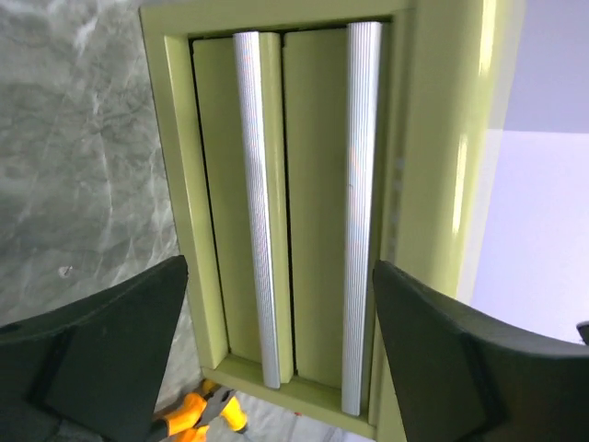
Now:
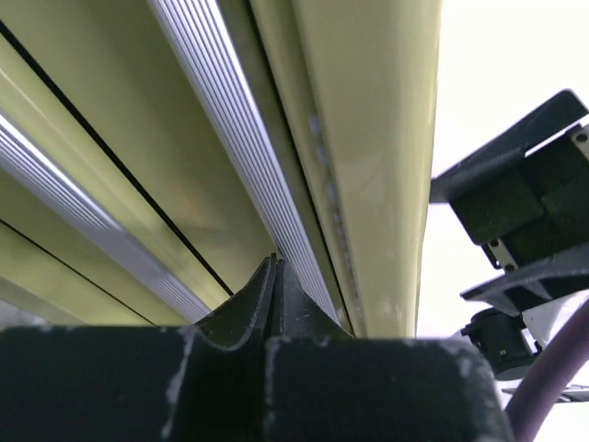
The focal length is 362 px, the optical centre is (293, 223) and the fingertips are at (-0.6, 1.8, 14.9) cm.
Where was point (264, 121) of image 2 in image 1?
[372, 182]
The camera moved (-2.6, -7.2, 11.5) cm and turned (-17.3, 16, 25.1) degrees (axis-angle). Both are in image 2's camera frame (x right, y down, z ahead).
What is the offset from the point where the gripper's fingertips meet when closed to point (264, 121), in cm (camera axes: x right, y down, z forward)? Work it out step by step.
Same point in image 1: (372, 182)
Lens distortion: small
Without the rotation = (372, 182) rotated by (17.3, -16, -25.1) degrees = (223, 58)
Parallax in y = 58 − 121 = -63 px
Pixels from centre = 58 − 223 = -165 px
Depth = (focal length × move down − pixels from centre × move ahead) ÷ parallax = (362 × (-7.2) − (-165) × 11.5) ÷ (-63) = (-2606.4 − (-1897.5)) ÷ (-63) = -708.9 ÷ (-63) = 11.3 cm
Right of the camera = (x − centre x) × depth ÷ focal length = (264 − 293) × 11.3 ÷ 362 = -0.9 cm
Down from the camera = (y − centre y) × depth ÷ focal length = (121 − 223) × 11.3 ÷ 362 = -3.2 cm
From the fingertips = (right, down, depth) − fingertips = (-0.9, -3.2, 11.3) − (-0.6, 1.8, 14.9) = (-0.3, -5.0, -3.6) cm
Would the fingertips close on that exact spot? no
